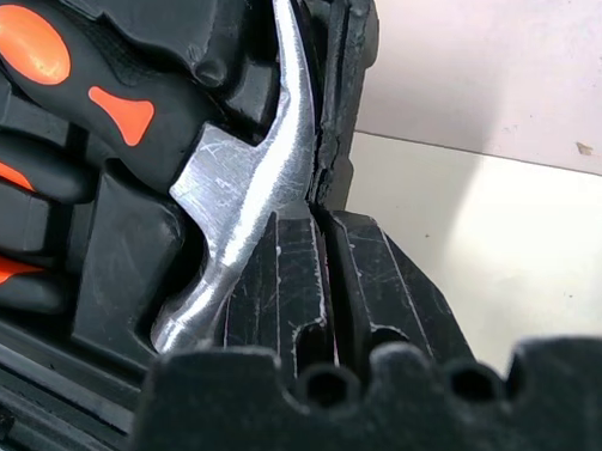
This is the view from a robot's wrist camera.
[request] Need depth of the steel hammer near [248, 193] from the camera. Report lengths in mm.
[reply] Around 123mm.
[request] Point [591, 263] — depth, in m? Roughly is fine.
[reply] That's 0.15m.
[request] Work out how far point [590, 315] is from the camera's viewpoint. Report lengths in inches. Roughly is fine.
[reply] About 5in from the camera.
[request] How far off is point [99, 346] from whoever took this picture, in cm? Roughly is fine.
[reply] Approximately 15cm.
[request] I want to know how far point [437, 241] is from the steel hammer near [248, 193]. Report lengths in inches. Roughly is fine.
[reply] I get 3in.
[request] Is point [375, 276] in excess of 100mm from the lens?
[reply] no
